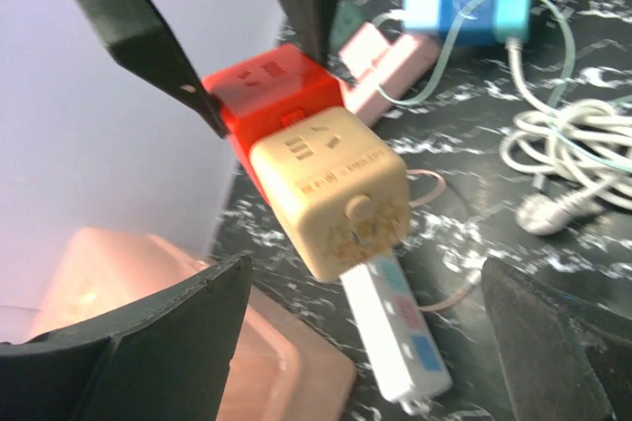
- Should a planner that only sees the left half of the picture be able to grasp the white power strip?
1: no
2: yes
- 1
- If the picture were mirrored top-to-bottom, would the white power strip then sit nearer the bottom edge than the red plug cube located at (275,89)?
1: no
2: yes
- 1
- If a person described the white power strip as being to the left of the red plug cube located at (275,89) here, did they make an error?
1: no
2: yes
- 2
